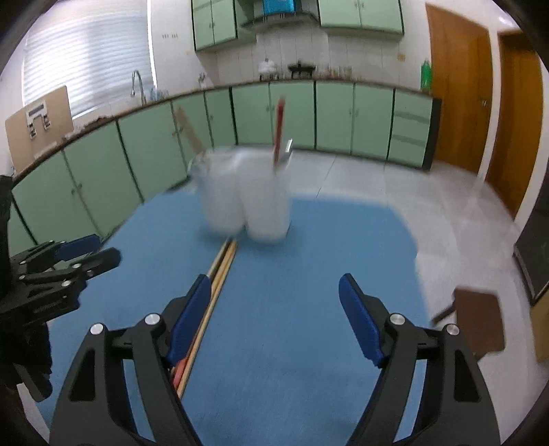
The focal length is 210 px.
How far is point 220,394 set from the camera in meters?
0.15

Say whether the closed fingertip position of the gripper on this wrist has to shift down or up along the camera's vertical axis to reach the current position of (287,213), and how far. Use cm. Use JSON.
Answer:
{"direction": "up", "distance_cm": 5.4}

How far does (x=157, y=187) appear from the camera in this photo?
1.45 m

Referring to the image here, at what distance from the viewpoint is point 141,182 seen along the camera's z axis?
1299mm

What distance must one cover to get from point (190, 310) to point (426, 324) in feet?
0.85

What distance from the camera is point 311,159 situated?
6.163ft

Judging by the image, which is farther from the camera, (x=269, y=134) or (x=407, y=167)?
(x=269, y=134)

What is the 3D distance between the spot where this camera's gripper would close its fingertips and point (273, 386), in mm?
123

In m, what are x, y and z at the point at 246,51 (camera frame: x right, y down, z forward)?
(-0.368, -2.197, 1.986)

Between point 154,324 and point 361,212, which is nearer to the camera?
point 154,324

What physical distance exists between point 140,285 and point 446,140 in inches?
110.49

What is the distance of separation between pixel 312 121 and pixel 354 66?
0.90 metres

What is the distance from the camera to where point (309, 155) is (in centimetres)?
196.5

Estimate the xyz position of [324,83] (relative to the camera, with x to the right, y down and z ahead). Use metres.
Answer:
(0.442, -1.267, 1.547)

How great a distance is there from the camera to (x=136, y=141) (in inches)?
45.38

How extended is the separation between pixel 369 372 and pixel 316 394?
58mm

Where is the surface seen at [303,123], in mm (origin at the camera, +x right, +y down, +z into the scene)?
(274, -993, 1881)

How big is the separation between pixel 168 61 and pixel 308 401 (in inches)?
105.42

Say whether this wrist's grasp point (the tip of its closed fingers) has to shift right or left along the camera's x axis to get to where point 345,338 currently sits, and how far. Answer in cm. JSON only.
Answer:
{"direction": "right", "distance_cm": 7.4}

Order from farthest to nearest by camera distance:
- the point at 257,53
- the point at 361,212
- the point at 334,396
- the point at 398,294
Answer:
the point at 257,53 > the point at 361,212 > the point at 398,294 > the point at 334,396

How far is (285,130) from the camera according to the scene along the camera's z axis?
2010mm

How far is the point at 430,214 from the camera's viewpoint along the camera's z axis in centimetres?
113.0

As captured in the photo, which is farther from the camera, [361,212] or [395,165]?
[395,165]

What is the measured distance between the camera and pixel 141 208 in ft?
1.45

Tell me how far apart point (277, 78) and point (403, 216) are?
6.314 feet

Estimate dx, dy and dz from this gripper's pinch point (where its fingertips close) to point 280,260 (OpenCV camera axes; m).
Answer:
(0.006, 0.013, 0.163)

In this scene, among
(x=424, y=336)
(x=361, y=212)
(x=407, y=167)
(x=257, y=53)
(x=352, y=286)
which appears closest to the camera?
(x=424, y=336)
